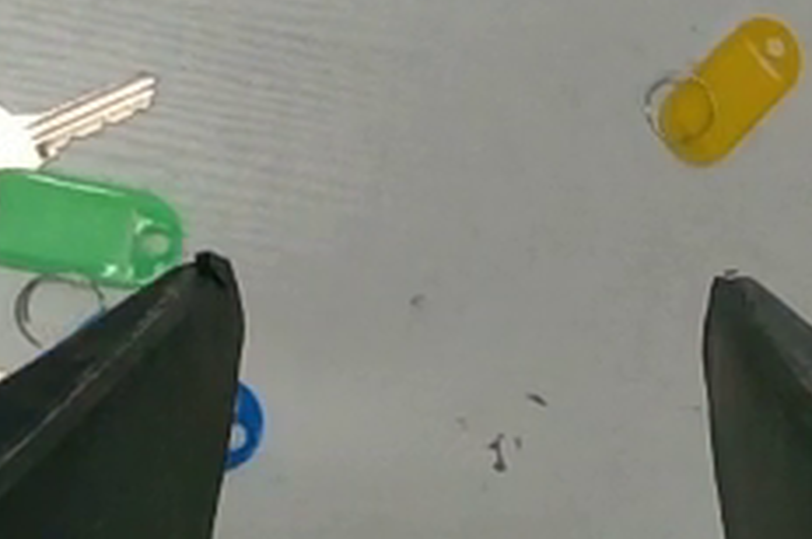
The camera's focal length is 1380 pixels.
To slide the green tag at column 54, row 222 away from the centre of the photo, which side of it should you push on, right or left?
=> Right
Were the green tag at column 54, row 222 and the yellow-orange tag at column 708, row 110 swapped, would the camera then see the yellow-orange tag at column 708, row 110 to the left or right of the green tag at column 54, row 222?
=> Left
